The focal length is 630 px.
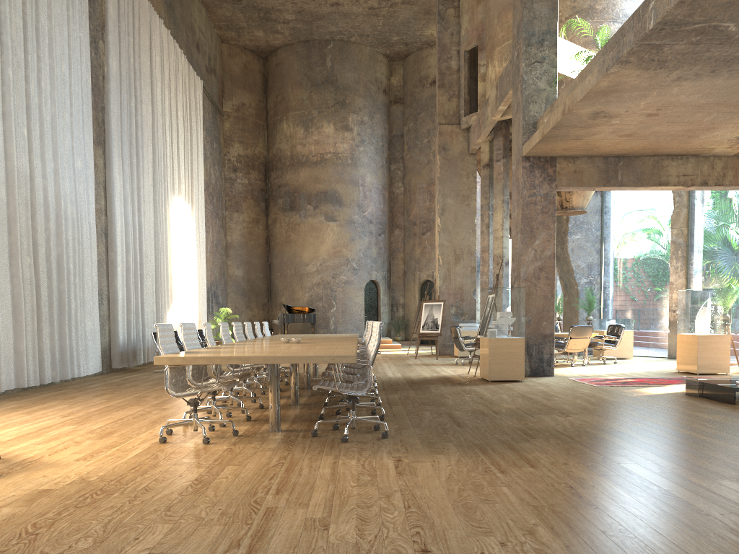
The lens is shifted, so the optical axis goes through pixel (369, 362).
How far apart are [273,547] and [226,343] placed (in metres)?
5.45

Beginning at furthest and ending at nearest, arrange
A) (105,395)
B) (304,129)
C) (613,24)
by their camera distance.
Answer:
1. (304,129)
2. (613,24)
3. (105,395)

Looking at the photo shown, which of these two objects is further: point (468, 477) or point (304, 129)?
point (304, 129)

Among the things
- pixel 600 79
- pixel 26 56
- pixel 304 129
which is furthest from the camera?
pixel 304 129

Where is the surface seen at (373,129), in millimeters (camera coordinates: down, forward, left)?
(-9129, 24811, -155)

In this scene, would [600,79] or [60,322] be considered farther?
[60,322]

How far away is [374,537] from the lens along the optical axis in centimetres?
303

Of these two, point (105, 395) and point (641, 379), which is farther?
point (641, 379)

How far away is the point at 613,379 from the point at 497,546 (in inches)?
331

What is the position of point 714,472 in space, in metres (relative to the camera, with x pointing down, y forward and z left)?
(0.73, 4.25, -2.32)

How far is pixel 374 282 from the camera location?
25.5 meters

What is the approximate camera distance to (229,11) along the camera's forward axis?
70.8 ft

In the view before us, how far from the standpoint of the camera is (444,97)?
17822 mm

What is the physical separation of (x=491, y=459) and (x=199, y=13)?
21.1 metres

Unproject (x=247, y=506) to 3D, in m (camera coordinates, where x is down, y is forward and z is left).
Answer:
(0.81, 3.55, 0.68)

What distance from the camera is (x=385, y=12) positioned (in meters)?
21.8

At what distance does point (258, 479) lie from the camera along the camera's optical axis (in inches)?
164

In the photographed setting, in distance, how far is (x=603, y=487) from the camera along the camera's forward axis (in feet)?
12.8

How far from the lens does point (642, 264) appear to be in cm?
3339

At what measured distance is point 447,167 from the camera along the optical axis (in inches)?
704

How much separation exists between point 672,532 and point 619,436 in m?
2.59

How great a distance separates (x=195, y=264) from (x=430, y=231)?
388 inches

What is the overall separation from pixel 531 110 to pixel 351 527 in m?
9.81
